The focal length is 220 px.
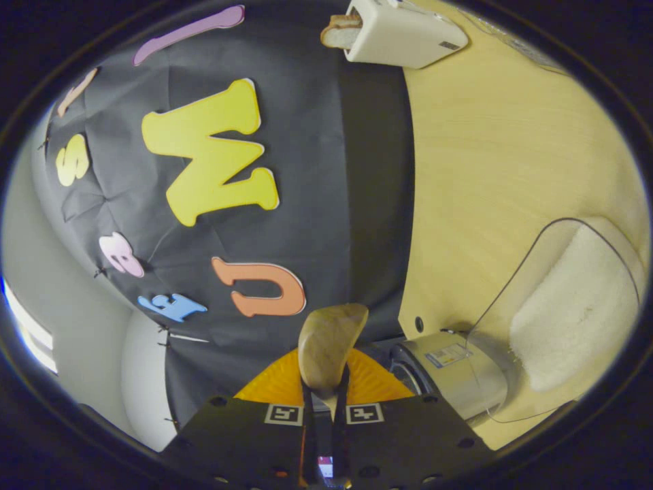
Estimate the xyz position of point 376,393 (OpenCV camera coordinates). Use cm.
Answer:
(2.3, 7.3, 7.6)

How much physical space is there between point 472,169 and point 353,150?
0.265 m

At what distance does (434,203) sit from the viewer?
486mm

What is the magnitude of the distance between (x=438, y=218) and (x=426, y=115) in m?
0.282

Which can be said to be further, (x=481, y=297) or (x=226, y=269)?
(x=226, y=269)

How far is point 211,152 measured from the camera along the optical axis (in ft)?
1.368

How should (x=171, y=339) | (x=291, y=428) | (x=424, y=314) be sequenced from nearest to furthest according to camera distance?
(x=291, y=428), (x=424, y=314), (x=171, y=339)

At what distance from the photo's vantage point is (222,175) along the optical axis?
18.23 inches

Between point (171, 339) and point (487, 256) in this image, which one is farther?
point (171, 339)

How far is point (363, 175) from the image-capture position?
1.704ft

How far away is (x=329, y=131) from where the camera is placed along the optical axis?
437 millimetres

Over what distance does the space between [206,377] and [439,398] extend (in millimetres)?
1245

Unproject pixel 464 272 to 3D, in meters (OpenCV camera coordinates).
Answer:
(0.297, 0.059, 0.413)

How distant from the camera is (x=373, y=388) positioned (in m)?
0.081

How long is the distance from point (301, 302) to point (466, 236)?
595mm

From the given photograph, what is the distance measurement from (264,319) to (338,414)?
2.801ft

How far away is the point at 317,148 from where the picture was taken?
0.461 m

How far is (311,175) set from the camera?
50.3cm

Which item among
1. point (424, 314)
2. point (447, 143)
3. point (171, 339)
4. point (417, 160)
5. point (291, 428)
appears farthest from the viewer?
point (171, 339)

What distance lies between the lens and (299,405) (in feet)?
0.203

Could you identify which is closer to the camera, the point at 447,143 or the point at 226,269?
the point at 447,143

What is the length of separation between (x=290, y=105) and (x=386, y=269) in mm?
635

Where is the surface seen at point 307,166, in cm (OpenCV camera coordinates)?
(-4.2, -20.6, 48.6)
